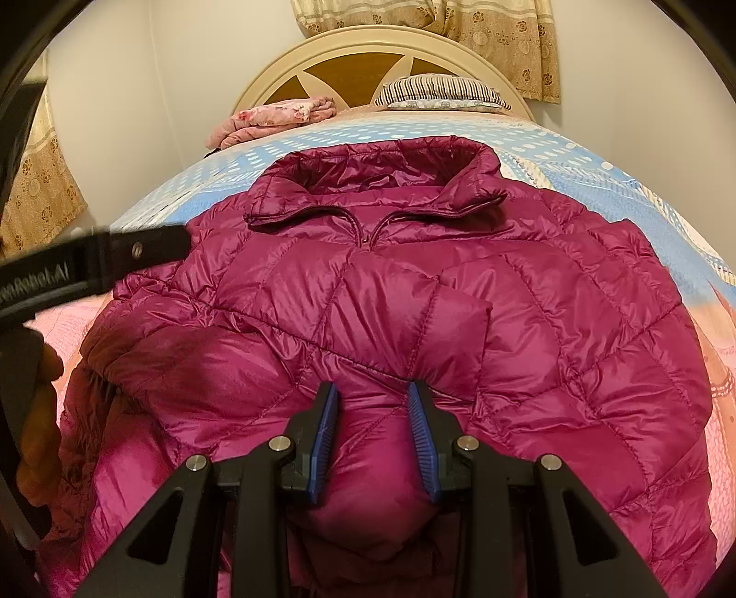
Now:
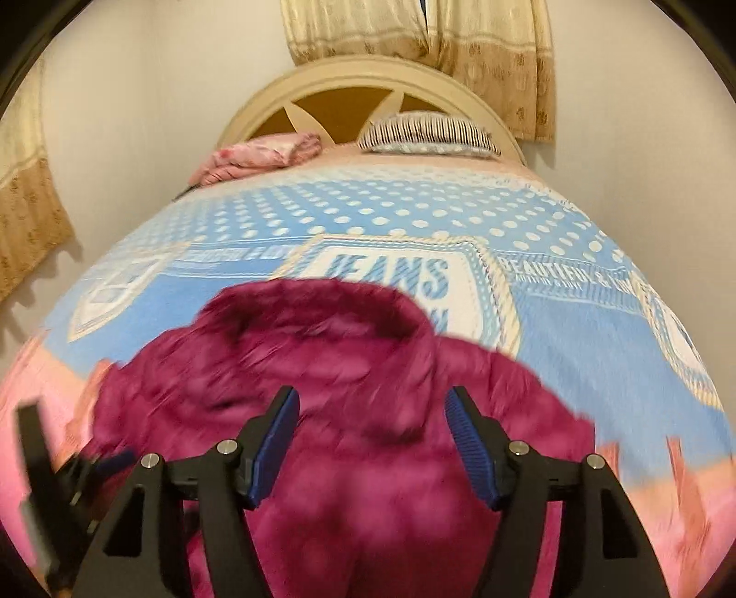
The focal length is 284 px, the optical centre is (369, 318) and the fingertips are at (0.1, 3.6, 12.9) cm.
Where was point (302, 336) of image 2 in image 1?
[368, 188]
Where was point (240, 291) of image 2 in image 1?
[305, 155]
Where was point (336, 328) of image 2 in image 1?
[400, 179]
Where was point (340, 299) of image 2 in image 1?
[402, 153]
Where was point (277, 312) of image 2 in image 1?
[340, 171]
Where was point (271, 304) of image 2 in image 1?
[335, 164]
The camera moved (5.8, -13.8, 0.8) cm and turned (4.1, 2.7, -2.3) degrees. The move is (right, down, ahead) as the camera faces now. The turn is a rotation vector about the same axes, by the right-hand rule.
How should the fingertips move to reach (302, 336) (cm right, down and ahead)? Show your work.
Same point in image 1: (368, 188)
Lens distortion: too large to triangulate
Depth by eye: about 27.9 cm
Right of the camera: about -6.7 cm
Down from the camera: about 1.9 cm
Offset = (right, down, depth) - fingertips = (-6.7, 1.9, 27.9) - (0.1, 3.6, 12.9) = (-6.8, -1.7, 15.0) cm
Between the fingers? no
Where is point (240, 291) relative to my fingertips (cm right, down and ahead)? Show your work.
Same point in image 1: (305, 155)
Lens distortion: too large to triangulate
Depth by eye: about 27.8 cm
Right of the camera: about -13.8 cm
Down from the camera: about -2.8 cm
Offset = (right, down, depth) - fingertips = (-13.8, -2.8, 27.8) - (0.1, 3.6, 12.9) = (-13.9, -6.4, 14.9) cm
Between the fingers? no
